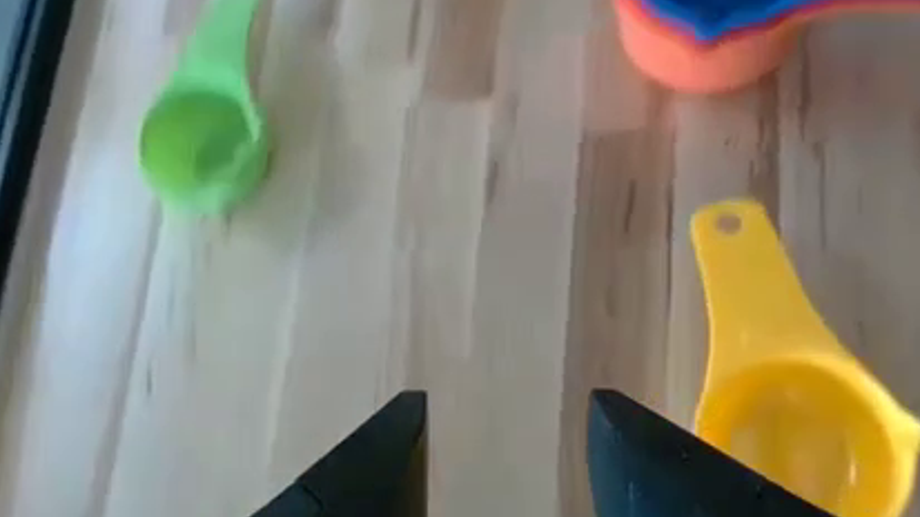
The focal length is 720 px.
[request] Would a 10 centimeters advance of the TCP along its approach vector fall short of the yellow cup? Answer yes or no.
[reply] Yes.
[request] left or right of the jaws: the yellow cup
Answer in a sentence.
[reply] For the yellow cup, it's right.
